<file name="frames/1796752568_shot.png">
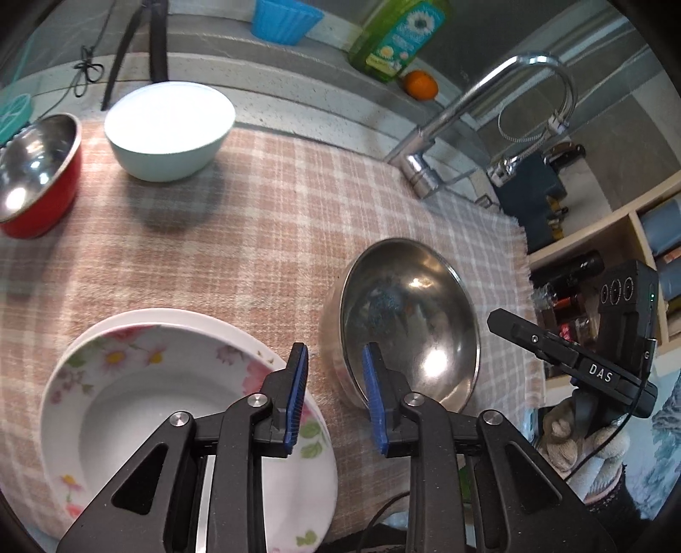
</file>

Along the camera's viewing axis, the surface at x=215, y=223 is 193 mm out.
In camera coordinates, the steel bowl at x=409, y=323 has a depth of 199 mm.
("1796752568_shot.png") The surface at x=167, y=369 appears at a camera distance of 114 mm.
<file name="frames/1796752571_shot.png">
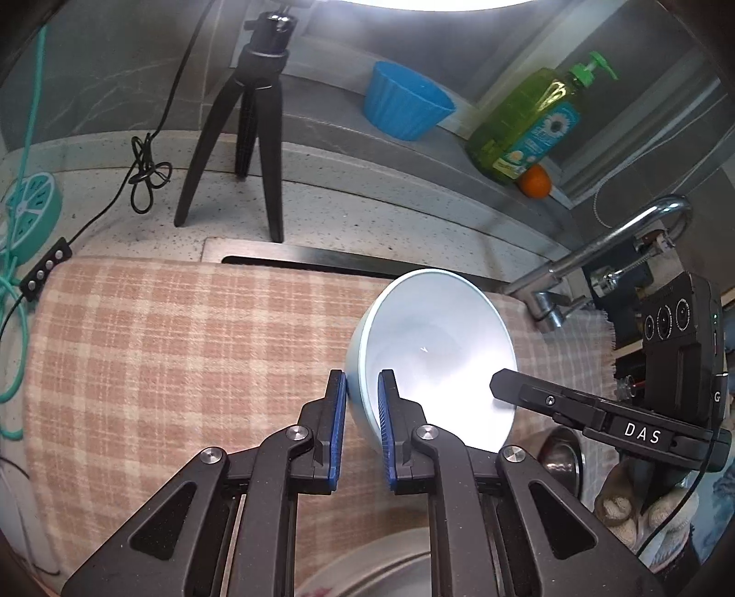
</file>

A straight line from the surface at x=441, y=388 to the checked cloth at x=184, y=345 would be 174 mm long.
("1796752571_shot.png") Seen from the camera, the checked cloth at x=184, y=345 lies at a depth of 169 mm.
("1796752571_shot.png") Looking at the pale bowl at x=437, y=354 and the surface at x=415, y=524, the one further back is the surface at x=415, y=524.
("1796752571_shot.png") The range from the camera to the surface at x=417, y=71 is 297 mm.
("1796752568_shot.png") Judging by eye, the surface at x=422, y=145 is 304 mm from the camera.
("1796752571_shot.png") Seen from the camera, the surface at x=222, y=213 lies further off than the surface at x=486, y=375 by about 98 mm.
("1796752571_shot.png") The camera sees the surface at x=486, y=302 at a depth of 158 mm.
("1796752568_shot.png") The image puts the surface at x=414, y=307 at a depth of 203 mm.
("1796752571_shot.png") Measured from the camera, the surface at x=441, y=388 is 157 mm away.
